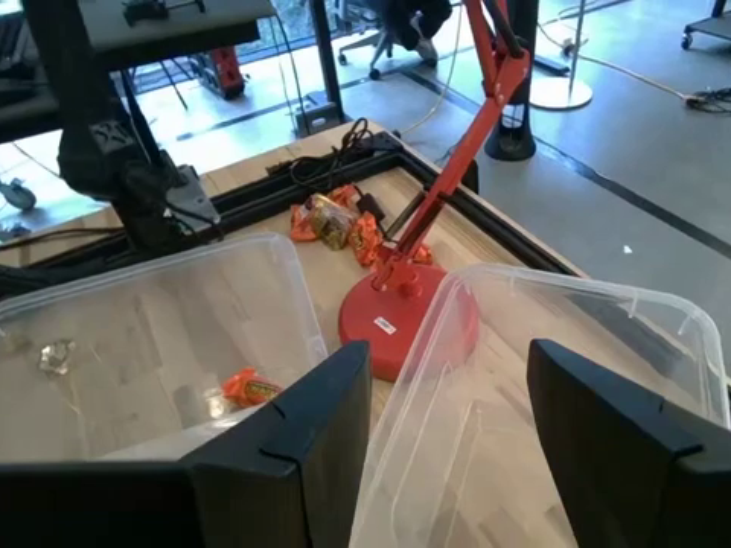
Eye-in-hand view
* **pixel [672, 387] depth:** 0.43 m
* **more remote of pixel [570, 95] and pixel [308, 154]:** Pixel [570, 95]
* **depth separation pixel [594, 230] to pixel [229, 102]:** 1.25 m
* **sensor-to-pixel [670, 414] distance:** 0.07 m
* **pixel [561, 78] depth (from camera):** 3.02 m
